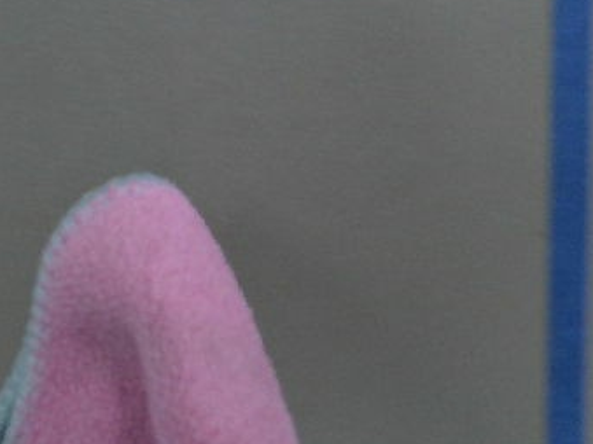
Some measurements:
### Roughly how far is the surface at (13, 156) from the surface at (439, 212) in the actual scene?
10.0 centimeters

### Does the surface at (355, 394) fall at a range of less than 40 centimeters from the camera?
yep

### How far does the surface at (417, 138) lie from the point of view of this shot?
19.2 centimeters

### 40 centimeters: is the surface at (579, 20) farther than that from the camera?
nope

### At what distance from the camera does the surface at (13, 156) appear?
17.5 centimeters

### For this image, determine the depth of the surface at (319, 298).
19.4 centimeters

